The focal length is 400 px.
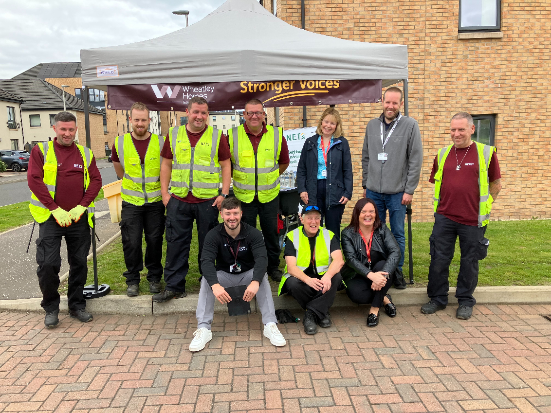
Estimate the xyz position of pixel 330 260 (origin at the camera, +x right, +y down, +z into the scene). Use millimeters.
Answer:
(559, 542, 4086)

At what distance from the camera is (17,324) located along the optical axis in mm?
4121

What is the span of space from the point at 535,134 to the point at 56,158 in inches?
338

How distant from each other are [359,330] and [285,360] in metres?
0.92

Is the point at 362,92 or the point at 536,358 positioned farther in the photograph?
the point at 362,92

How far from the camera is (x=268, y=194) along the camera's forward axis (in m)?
4.57

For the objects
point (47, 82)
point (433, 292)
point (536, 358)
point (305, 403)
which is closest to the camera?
point (305, 403)

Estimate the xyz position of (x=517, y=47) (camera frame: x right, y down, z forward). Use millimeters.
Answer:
(4764, -3128, 7953)

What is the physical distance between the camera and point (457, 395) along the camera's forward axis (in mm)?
2846

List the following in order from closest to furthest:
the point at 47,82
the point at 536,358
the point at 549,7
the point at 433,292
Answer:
the point at 536,358, the point at 433,292, the point at 549,7, the point at 47,82

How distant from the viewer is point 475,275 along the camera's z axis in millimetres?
4137

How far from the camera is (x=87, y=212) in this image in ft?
13.7

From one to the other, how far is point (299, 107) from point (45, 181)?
5.08m

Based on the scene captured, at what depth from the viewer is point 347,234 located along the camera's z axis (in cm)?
426

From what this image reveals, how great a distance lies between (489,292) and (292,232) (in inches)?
91.2

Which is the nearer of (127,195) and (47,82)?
(127,195)

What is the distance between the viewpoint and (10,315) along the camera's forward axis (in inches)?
171

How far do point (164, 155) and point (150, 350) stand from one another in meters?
1.93

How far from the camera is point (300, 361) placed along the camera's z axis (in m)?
3.34

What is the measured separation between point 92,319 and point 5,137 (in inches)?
1810

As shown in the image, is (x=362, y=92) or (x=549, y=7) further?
(x=549, y=7)

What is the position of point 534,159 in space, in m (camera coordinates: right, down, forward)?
(5.29, -0.96, 8.23)

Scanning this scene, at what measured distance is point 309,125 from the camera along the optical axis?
26.5 ft
